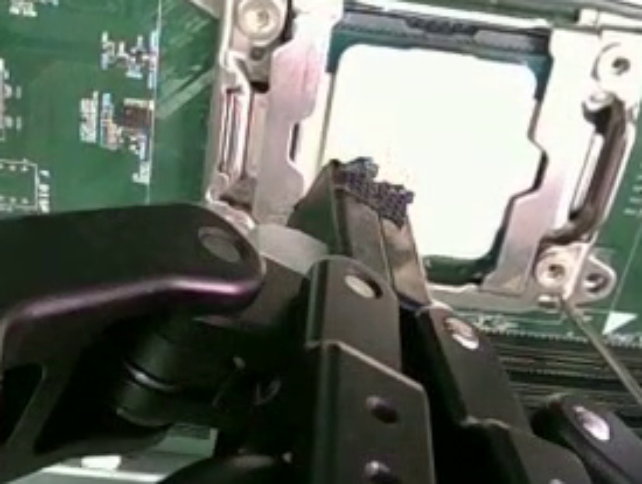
Which one is more in the foreground, pixel column 285, row 153 or pixel column 50, row 461? Answer: pixel column 50, row 461
Which one is more in the foreground, pixel column 528, row 176 or pixel column 292, row 379? Answer: pixel column 292, row 379
Which one is more in the foreground, pixel column 173, row 288 or pixel column 246, row 134? Answer: pixel column 173, row 288
